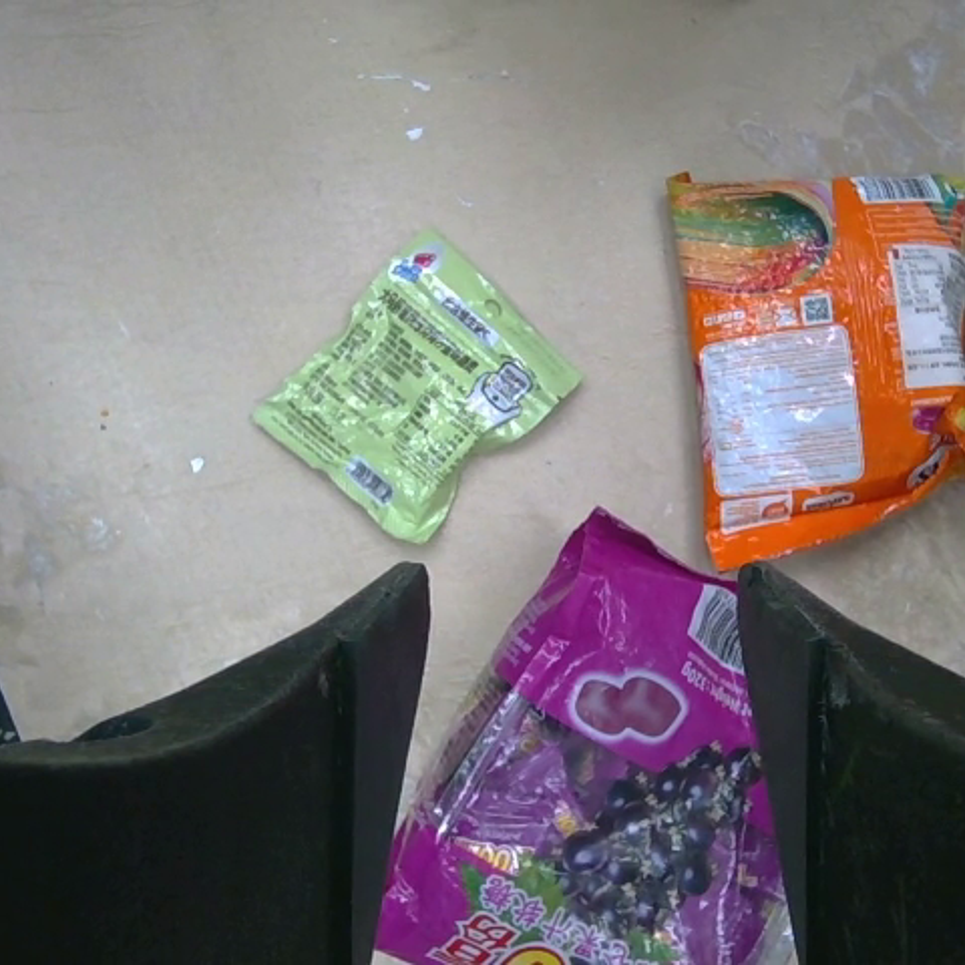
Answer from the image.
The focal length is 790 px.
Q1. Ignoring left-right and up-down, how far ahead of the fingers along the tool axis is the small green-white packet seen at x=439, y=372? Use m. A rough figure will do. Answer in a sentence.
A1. The gripper's remaining advance to be level with the small green-white packet seen at x=439, y=372 is 0.15 m.

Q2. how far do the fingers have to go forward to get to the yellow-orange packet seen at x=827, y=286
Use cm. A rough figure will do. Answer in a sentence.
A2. The forward offset of the yellow-orange packet seen at x=827, y=286 from the gripper's fingertips along the gripper's axis is 18 cm.

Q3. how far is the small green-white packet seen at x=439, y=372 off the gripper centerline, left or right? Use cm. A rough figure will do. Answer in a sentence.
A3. For the fingers to line up with the small green-white packet seen at x=439, y=372, the hand should shift 6 cm left.

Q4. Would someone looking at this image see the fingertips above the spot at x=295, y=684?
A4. Yes.

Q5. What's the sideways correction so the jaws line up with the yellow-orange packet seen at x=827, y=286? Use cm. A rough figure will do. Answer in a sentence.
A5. The horizontal offset in the image from the tool tip to the yellow-orange packet seen at x=827, y=286 is 10 cm right.

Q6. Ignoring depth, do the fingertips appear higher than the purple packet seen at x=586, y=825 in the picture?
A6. Yes.

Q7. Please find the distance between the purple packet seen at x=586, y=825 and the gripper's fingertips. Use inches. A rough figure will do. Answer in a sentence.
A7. Measured at the fingertips, my distance to the purple packet seen at x=586, y=825 is 5 in.

